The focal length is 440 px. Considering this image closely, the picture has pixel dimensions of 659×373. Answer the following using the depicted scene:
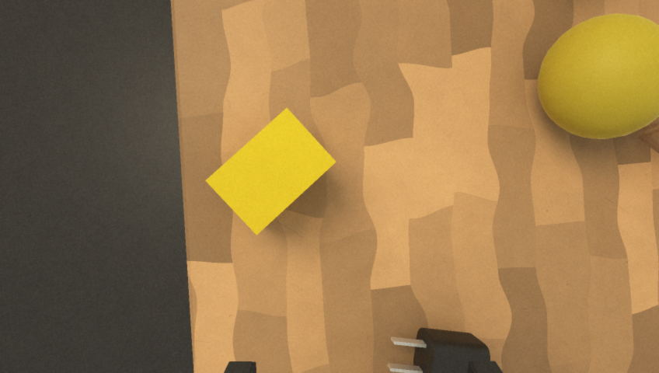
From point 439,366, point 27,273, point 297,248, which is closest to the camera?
point 439,366

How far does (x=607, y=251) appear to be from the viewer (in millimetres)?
235

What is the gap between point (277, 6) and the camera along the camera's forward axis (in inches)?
8.57

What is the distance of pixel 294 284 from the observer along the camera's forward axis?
0.713ft

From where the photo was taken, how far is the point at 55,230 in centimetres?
109.0

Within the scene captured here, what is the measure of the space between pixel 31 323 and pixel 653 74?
131.3 cm

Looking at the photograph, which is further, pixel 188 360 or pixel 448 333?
pixel 188 360

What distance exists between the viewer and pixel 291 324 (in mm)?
217

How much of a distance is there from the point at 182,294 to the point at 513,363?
1.027 m

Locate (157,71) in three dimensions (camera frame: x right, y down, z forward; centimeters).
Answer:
(-44.1, -29.6, 111.9)

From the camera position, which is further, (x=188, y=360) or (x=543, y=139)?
(x=188, y=360)

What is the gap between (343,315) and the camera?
220 mm

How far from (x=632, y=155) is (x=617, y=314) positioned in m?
0.086

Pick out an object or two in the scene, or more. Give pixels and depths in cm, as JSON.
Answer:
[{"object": "block", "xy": [270, 171], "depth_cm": 17.4}, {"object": "ball", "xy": [603, 77], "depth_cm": 18.2}, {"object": "charger", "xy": [441, 351], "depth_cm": 19.8}]

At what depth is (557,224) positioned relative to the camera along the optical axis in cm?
23.3

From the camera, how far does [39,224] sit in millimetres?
1086

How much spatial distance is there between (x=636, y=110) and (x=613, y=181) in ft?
0.212

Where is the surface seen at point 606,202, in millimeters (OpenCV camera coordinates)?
(150, 9, 236)
